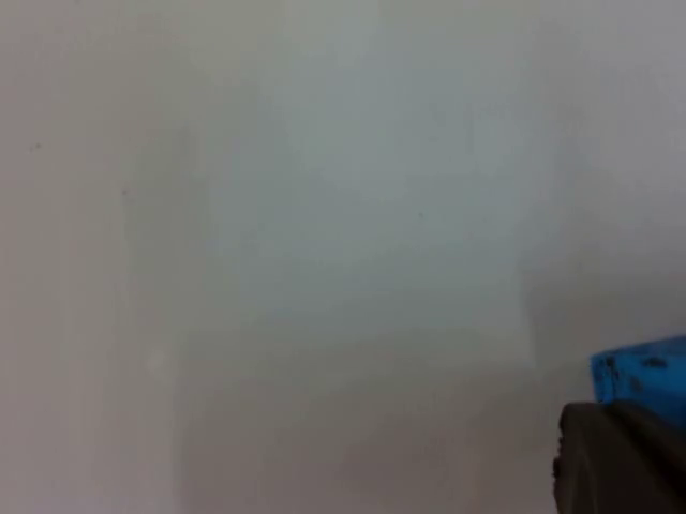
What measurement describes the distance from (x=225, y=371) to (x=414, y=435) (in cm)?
4.2

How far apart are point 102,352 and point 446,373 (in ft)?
0.231

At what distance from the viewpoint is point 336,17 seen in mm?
148

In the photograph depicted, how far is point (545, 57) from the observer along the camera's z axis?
0.161 m

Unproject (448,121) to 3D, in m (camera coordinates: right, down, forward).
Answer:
(0.023, -0.034, 0.152)

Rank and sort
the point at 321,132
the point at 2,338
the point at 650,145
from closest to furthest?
the point at 2,338 → the point at 321,132 → the point at 650,145

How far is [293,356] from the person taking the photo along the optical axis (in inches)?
5.31

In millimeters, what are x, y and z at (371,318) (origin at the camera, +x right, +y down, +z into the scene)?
(5, 11, 140)

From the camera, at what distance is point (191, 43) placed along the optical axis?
13.9 centimetres

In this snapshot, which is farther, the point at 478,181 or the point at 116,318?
the point at 478,181

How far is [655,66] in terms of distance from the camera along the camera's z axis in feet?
0.553

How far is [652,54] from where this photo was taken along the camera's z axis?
0.169 m

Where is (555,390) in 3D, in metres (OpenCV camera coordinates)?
(0.047, 0.027, 0.149)

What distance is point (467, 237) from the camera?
0.488ft

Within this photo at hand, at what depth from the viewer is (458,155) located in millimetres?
151

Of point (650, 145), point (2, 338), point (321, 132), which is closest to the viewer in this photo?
point (2, 338)

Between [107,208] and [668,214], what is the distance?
0.130 metres

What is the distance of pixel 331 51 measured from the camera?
0.481ft

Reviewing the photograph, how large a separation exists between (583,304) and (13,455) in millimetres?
123

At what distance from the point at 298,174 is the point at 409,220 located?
2.7cm

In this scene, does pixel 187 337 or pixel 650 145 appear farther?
pixel 650 145

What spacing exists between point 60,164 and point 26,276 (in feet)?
0.074

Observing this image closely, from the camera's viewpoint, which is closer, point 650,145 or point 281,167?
point 281,167
